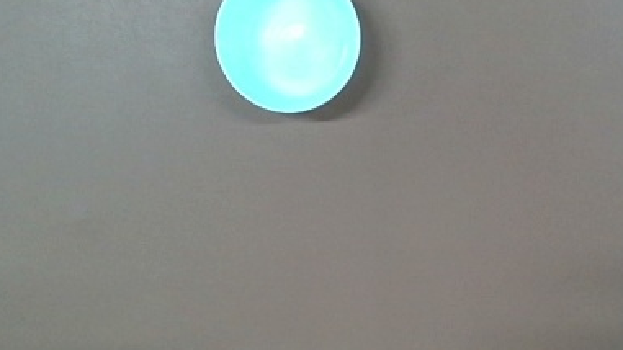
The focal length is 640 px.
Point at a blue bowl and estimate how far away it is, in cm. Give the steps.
Position in the image: (290, 35)
Edge pixels: (213, 38), (362, 38)
Apparent span = 362 - 213 = 149 px
Actual span ≈ 12.3 cm
Distance = focal length · actual span / apparent span = 640 · 12.3 / 149 = 52.8 cm
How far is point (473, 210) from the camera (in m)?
0.568
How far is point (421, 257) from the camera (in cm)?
57.6
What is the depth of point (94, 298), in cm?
59.4
